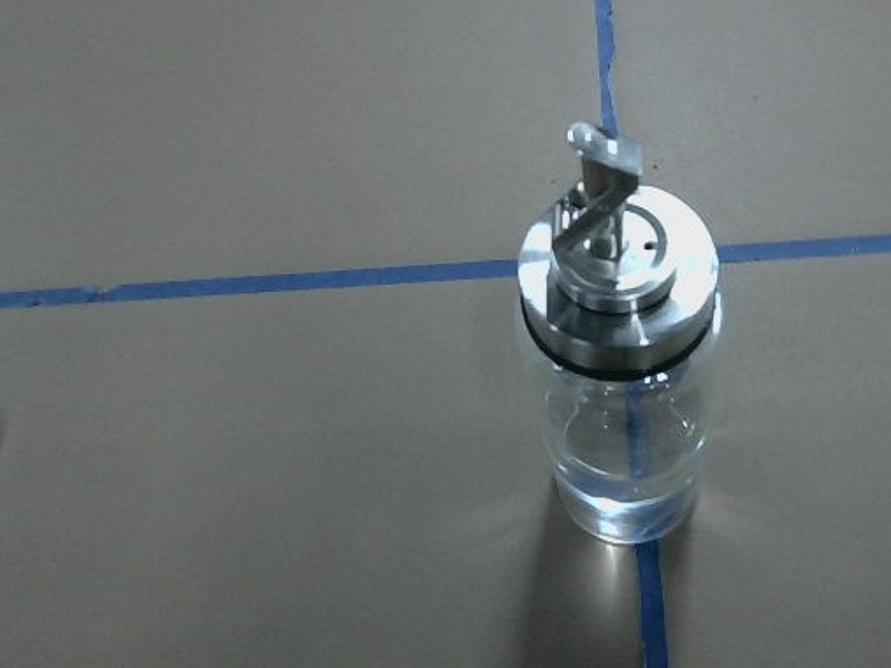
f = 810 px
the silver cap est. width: 5.2cm
